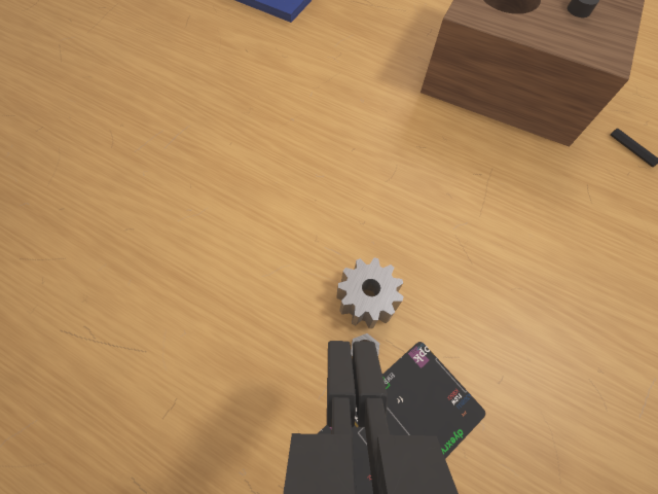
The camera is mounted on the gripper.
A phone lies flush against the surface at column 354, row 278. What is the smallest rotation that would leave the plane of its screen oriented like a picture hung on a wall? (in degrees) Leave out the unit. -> 90
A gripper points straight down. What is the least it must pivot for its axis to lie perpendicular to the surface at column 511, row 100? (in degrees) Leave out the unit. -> 90
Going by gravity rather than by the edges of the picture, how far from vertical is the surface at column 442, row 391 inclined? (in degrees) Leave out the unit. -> 90
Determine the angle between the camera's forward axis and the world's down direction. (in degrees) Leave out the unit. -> 26
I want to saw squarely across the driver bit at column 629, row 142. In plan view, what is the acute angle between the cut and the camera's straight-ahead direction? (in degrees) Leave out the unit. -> 53
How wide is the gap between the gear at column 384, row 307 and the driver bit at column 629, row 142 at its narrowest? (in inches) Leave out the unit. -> 8.9
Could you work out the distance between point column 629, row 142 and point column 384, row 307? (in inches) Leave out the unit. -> 9.8
